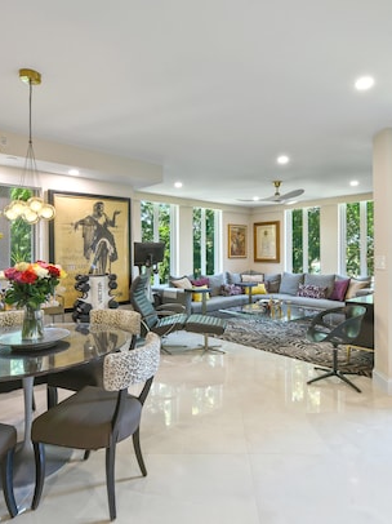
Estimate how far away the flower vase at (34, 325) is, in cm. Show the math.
Opposite edges: (31, 305), (31, 340)
Physical size ≈ 22.0 cm
Size in pixels = 340 − 305 = 35 px
Focal length ≈ 350 px
Depth = focal length × physical size ÷ size in pixels = 350 × 22.0 ÷ 35 = 220.0 cm
